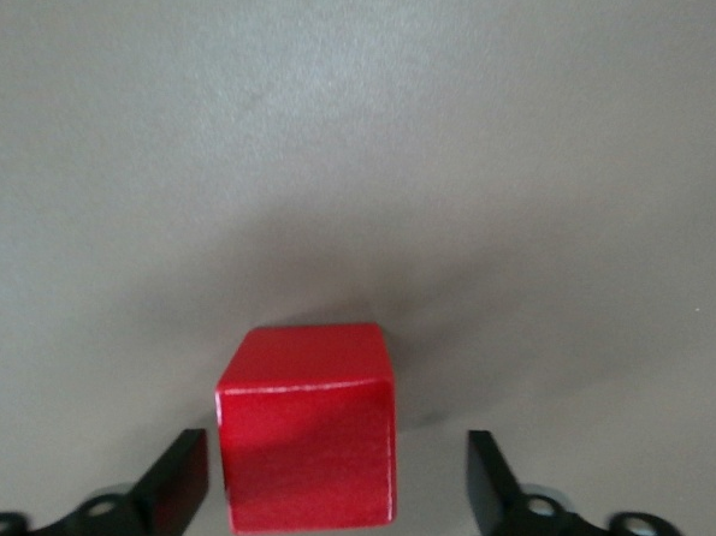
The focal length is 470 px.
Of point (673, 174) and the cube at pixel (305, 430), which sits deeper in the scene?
Point (673, 174).
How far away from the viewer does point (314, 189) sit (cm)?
16.0 cm.
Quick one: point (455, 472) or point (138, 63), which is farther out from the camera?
Point (455, 472).
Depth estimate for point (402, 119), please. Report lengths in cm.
15.7 cm.
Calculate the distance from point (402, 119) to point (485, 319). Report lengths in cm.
7.8 cm.
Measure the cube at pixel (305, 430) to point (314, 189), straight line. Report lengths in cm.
7.9 cm.
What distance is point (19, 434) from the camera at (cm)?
17.4 cm.
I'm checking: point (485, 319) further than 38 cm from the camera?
No.
